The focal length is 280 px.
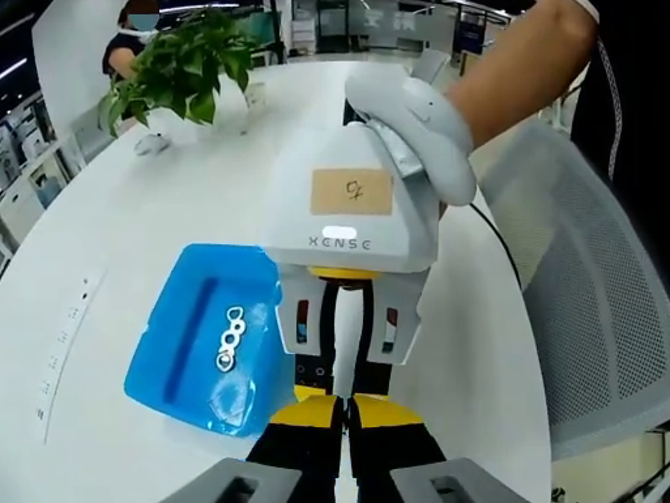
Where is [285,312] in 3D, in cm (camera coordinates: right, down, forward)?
(-3.0, 3.6, 16.0)

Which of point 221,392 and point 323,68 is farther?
point 323,68

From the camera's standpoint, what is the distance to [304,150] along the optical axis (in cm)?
9.2

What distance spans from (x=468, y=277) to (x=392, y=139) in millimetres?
250

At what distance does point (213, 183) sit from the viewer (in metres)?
0.444

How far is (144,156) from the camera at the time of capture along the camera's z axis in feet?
1.945

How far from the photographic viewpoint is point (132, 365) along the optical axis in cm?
17.1

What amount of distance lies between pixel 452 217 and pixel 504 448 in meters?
0.298

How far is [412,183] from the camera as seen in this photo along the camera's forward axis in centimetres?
9.3

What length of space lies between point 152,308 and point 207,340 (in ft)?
0.318

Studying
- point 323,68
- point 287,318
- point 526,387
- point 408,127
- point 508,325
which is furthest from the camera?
point 323,68

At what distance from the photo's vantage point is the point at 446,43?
457.0 cm

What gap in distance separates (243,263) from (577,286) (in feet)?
1.227

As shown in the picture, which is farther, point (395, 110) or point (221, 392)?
point (221, 392)

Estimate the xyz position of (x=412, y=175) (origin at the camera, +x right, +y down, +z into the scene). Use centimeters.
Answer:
(2.6, -2.6, 8.9)

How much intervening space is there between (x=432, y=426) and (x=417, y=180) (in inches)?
7.83

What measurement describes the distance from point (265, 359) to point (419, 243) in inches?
6.16

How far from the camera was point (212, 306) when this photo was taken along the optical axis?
27.1 cm

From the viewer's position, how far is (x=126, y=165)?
0.577m

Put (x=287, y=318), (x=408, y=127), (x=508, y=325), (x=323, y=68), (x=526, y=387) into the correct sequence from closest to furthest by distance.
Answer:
(x=408, y=127), (x=287, y=318), (x=526, y=387), (x=508, y=325), (x=323, y=68)

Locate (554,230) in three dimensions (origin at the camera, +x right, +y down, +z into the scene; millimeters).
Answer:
(294, -35, 286)

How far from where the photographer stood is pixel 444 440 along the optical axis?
6.86 inches

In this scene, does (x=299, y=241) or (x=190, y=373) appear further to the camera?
(x=190, y=373)
